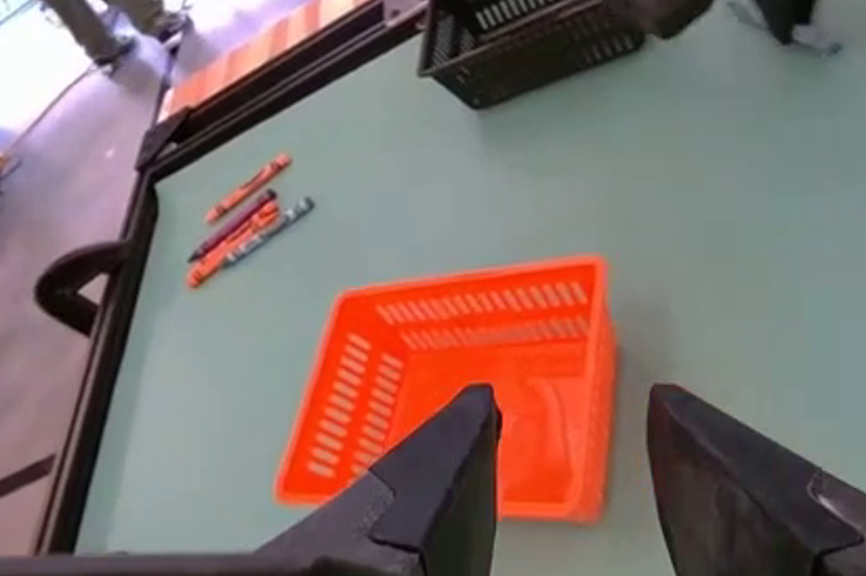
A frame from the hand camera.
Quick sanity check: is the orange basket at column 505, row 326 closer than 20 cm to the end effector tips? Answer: Nope.
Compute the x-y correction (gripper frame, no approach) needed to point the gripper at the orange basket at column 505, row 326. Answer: 1.3 cm to the left, 7.4 cm down.
